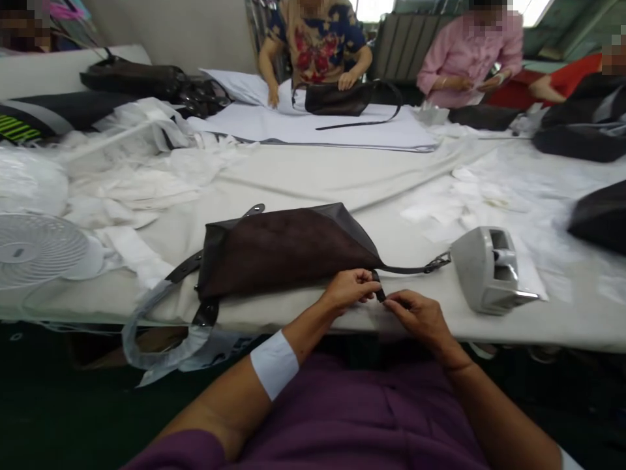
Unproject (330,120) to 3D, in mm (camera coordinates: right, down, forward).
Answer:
(96, -812, 1101)

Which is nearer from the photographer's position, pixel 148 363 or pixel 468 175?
pixel 148 363

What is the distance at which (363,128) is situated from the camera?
101.3cm

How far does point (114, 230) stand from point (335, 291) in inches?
23.06

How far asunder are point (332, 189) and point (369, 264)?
39.4 cm

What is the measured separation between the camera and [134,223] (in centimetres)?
56.1

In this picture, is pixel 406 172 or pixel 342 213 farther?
pixel 406 172

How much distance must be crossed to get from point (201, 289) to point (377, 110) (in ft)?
5.00

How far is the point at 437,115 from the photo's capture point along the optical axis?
1.04 m

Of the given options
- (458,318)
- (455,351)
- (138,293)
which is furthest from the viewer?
(138,293)

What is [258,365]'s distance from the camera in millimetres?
259

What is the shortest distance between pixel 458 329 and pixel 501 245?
0.788ft

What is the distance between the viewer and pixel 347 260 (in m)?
0.38

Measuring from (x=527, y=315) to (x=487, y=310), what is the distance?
0.08 m

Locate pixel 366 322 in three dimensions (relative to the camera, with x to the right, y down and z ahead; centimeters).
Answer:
(10.0, 21.6, 37.0)

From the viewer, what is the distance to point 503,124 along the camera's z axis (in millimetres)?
1037

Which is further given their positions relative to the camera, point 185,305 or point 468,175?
point 468,175

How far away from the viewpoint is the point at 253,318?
0.39m

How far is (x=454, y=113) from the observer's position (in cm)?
102.1

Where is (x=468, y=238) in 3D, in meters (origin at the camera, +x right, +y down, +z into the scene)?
(0.369, 0.010, 0.460)

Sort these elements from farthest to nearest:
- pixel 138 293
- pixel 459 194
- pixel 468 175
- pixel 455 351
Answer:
pixel 468 175 → pixel 459 194 → pixel 138 293 → pixel 455 351

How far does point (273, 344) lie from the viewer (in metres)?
0.28

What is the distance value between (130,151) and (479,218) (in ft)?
3.85
